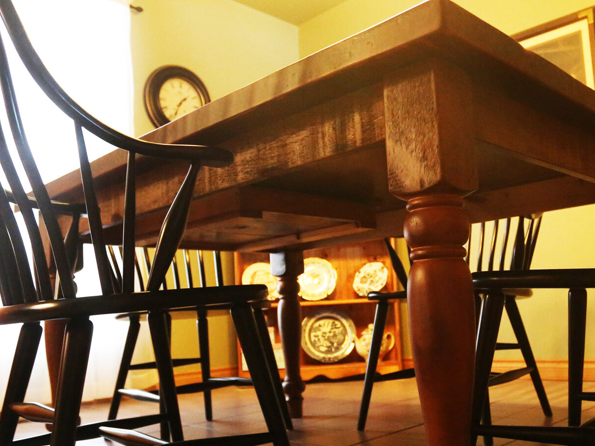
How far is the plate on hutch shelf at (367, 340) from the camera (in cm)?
374.4
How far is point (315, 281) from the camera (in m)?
3.648
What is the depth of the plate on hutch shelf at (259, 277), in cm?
376.2
